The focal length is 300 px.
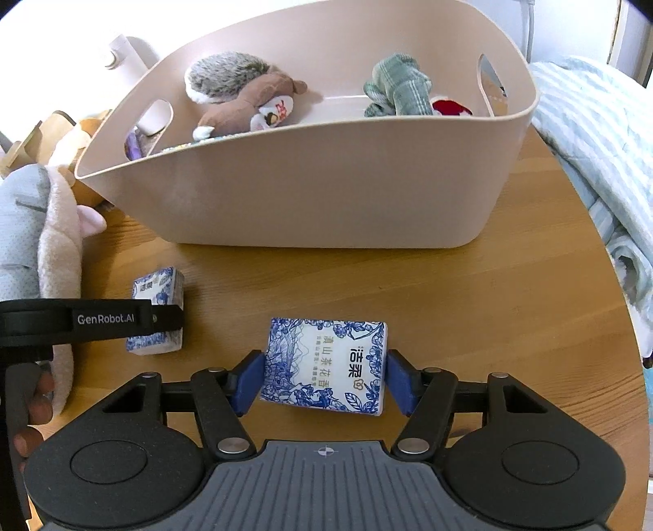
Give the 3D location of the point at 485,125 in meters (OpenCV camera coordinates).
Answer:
(0.054, -0.058, 0.089)

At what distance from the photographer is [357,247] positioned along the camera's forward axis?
7.71 inches

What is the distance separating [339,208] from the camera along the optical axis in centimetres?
15.5

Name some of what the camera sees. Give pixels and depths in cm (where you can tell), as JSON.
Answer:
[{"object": "beige basket", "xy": [305, 196], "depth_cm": 14.6}, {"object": "striped pale-blue blanket", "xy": [591, 164]}, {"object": "brown plush animal", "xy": [245, 98], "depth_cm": 21.9}]

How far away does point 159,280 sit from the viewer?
0.186m

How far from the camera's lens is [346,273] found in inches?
7.90

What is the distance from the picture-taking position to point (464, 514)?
0.121 ft

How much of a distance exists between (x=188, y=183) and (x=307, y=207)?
6.5 centimetres

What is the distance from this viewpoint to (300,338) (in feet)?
0.438

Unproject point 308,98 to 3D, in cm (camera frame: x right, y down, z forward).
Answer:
(-2.7, -19.0, 26.5)

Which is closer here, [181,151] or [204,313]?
[181,151]

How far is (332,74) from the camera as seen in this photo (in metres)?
0.247

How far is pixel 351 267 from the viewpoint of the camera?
0.202m

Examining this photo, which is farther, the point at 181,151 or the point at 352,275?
the point at 352,275

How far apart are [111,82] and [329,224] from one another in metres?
0.345

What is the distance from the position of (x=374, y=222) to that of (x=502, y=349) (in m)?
0.111

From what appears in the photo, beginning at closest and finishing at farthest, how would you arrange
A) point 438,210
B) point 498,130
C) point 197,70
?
point 498,130
point 438,210
point 197,70

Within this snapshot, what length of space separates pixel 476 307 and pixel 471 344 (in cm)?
2.4
